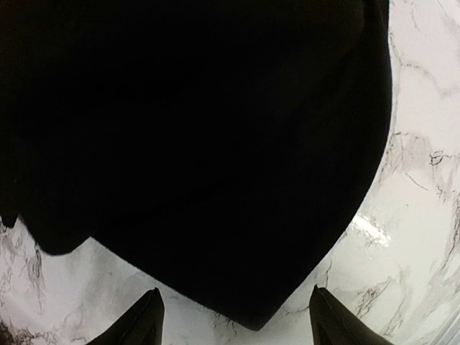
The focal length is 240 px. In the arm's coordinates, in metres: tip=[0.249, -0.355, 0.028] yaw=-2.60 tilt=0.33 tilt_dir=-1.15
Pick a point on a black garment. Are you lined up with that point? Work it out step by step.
Black garment: at (205, 136)
Going straight down, the gripper lands at: (235, 286)
Offset right in the picture ≈ -0.011 m
Offset up in the picture ≈ 0.069 m
Picture right, in the arm's axes = (cos(yaw), sin(yaw)) = (cos(-2.60), sin(-2.60)) = (-0.857, -0.516)
Picture up, in the arm's axes = (-sin(yaw), cos(yaw)) = (0.516, -0.857)
Move = offset right · picture right + offset up · picture up = -0.011 · (-0.857, -0.516) + 0.069 · (0.516, -0.857) = (0.045, -0.053) m
New position = tip + move = (0.249, -0.355) + (0.045, -0.053) = (0.294, -0.408) m
Length of the move = √(0.045² + (-0.053)²) = 0.070 m
Lined up (within 0.02 m)? 0.070 ≥ 0.02, so no
